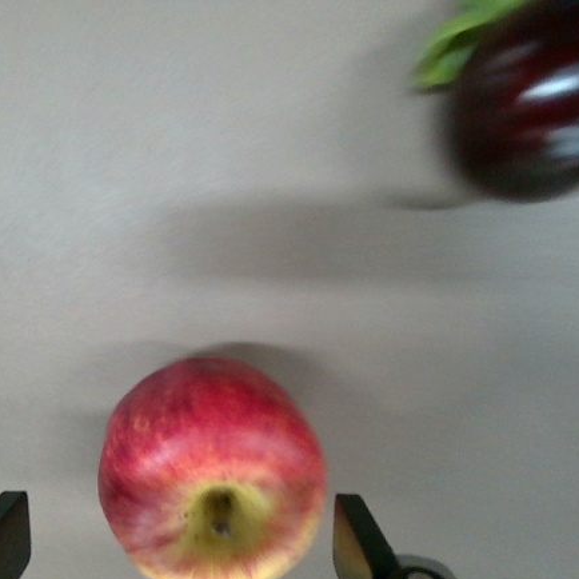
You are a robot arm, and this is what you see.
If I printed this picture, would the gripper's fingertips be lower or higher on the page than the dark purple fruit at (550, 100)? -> lower
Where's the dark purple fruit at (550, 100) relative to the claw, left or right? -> right
